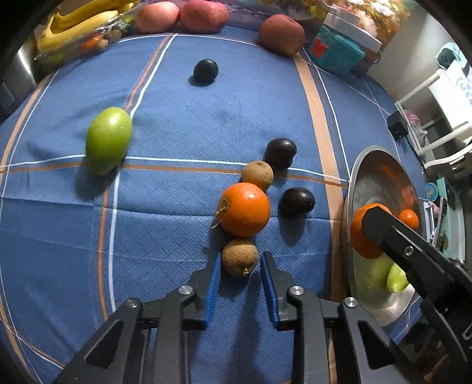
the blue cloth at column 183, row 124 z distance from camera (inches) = 5.5
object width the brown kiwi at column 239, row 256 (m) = 0.025
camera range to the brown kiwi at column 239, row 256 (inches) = 4.4
